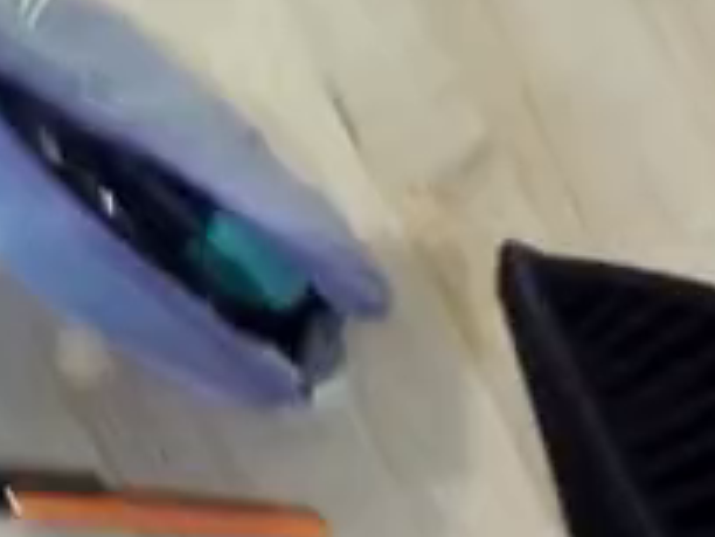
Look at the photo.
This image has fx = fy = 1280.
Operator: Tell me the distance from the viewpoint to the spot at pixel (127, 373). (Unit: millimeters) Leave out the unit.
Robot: 452
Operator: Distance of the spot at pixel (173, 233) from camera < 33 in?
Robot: Yes.
